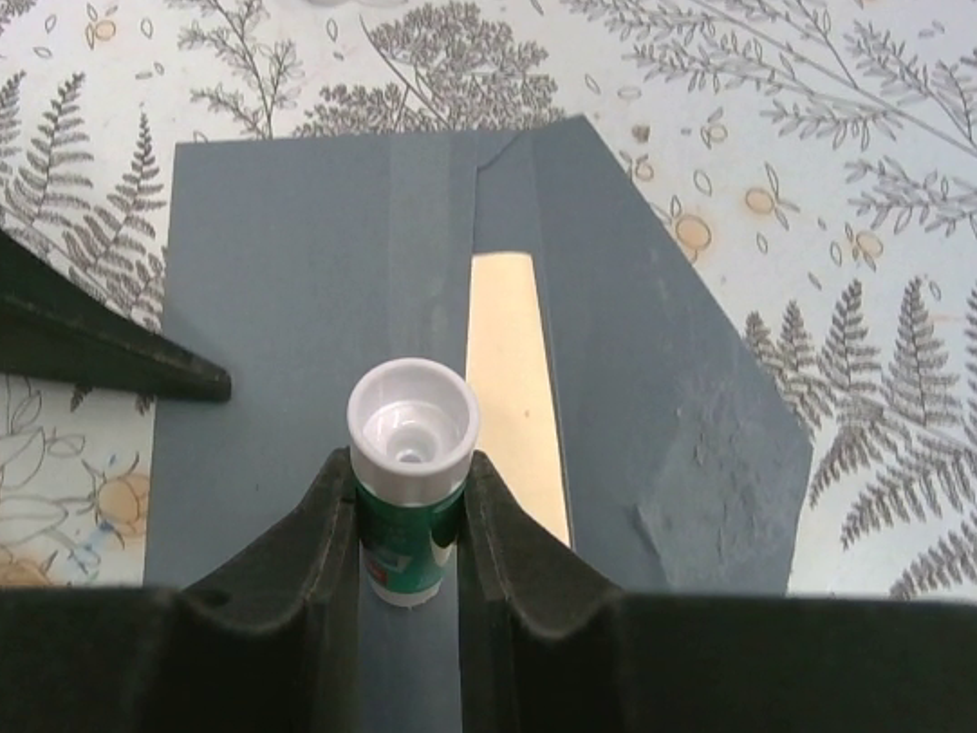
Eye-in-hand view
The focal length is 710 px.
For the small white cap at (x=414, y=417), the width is 1.8cm.
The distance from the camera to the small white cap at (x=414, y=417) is 10.7cm.
